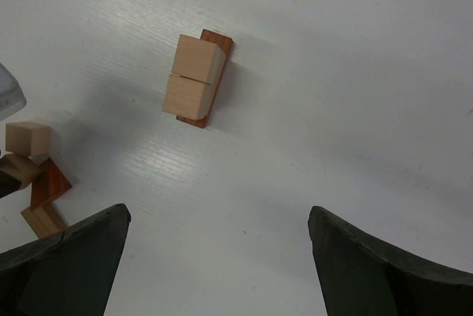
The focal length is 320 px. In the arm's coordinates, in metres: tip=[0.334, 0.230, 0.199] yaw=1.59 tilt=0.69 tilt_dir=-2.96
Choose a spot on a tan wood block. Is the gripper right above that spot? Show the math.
Tan wood block: pixel (16, 166)
Where the gripper would land: (248, 155)
Error right in the image ~ -0.235 m
Error up in the image ~ -0.009 m
Image right, in the arm's axes = (cos(yaw), sin(yaw)) = (cos(1.59), sin(1.59)) = (-0.019, 1.000)
Image up, in the arm's axes = (-sin(yaw), cos(yaw)) = (-1.000, -0.019)
Move = error right * image right + error up * image up = -0.235 * (-0.019, 1.000) + (-0.009) * (-1.000, -0.019) = (0.013, -0.235) m
Target = tip + move = (0.334, 0.230) + (0.013, -0.235) = (0.347, -0.005) m
Distance to move = sqrt(0.013**2 + (-0.235)**2) = 0.235 m
Lined up (within 0.02 m)? 0.235 >= 0.02, so no
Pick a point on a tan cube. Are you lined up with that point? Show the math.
Tan cube: pixel (27, 138)
Where the gripper would land: (248, 155)
Error right in the image ~ -0.232 m
Error up in the image ~ 0.017 m
Image right, in the arm's axes = (cos(yaw), sin(yaw)) = (cos(1.59), sin(1.59)) = (-0.019, 1.000)
Image up, in the arm's axes = (-sin(yaw), cos(yaw)) = (-1.000, -0.019)
Move = error right * image right + error up * image up = -0.232 * (-0.019, 1.000) + 0.017 * (-1.000, -0.019) = (-0.013, -0.232) m
Target = tip + move = (0.334, 0.230) + (-0.013, -0.232) = (0.321, -0.002) m
Distance to move = sqrt((-0.013)**2 + (-0.232)**2) = 0.232 m
Lined up (within 0.02 m)? 0.232 >= 0.02, so no
